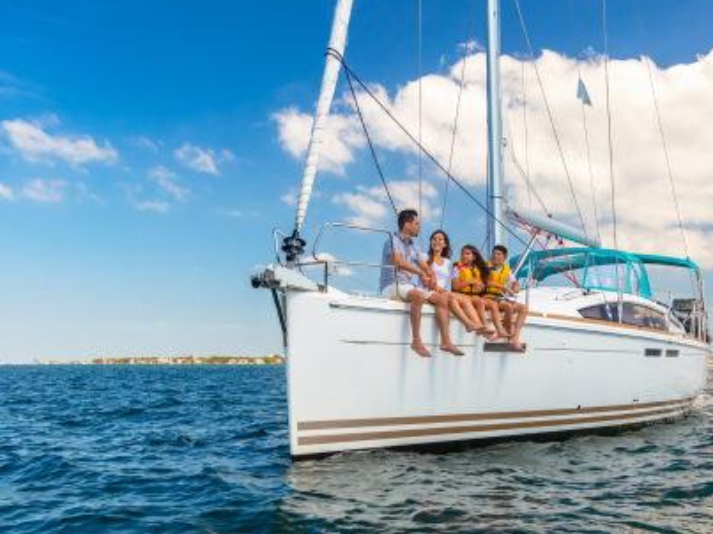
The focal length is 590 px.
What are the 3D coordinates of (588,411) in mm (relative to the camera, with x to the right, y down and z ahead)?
(3061, 1909, 7896)

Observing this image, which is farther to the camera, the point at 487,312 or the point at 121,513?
the point at 487,312

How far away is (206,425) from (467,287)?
19.7 ft

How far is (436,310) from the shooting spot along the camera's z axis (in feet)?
20.3

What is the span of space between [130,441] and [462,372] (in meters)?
4.95

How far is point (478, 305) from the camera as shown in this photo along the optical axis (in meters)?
6.49

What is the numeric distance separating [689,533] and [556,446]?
10.6 feet

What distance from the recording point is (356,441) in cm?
610

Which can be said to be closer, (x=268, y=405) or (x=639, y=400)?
(x=639, y=400)

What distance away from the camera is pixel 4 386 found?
26725mm

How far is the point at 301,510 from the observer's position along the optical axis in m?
4.47

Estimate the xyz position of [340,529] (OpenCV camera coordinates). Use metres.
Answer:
(-0.11, 1.81, 4.05)

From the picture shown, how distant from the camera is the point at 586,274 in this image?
988 centimetres

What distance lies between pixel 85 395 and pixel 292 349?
53.0 ft

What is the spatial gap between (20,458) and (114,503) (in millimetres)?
2785

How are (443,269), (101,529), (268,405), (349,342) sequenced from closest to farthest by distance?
(101,529), (349,342), (443,269), (268,405)

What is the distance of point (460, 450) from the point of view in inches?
268

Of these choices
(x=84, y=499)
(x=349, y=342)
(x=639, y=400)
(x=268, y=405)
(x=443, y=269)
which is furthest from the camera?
(x=268, y=405)

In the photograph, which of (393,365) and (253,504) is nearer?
(253,504)

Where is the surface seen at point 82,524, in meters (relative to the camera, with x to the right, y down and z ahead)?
(-2.03, 1.90, 4.28)

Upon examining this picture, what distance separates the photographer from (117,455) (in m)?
7.14

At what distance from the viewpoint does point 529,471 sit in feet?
19.4

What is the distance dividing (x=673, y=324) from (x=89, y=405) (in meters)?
13.2
